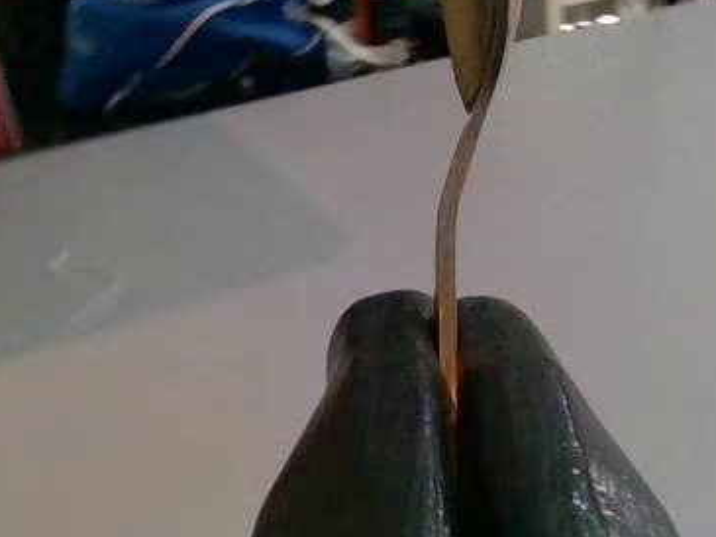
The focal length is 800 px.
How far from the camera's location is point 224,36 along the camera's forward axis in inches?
32.67

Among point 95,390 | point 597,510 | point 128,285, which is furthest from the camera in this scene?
point 128,285

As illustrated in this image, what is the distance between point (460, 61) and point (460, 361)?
1.49 inches

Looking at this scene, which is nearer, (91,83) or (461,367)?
(461,367)

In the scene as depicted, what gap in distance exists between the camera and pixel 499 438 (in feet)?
0.22

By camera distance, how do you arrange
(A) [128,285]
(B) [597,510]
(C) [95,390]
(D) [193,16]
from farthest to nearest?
1. (D) [193,16]
2. (A) [128,285]
3. (C) [95,390]
4. (B) [597,510]

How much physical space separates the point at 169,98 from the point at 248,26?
11.3 cm

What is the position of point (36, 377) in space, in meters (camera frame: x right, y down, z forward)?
(-0.150, 0.051, 0.375)

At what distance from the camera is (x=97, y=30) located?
818 millimetres

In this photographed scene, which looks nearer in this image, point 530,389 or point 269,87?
point 530,389

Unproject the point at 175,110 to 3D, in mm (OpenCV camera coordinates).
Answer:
(-195, -169, 855)

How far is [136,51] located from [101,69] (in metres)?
0.04

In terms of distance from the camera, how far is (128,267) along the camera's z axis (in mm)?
471

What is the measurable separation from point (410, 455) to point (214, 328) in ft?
1.11

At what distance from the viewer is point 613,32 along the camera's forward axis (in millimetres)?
873

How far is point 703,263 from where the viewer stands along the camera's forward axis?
1.287ft

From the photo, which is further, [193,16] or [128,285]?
[193,16]

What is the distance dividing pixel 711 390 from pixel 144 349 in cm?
25.1

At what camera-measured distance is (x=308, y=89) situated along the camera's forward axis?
890mm

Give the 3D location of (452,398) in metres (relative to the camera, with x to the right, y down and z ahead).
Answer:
(0.009, 0.012, 0.074)

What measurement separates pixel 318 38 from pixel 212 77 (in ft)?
0.41

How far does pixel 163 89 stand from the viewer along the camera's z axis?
839 millimetres

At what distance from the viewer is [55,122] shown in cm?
83.6
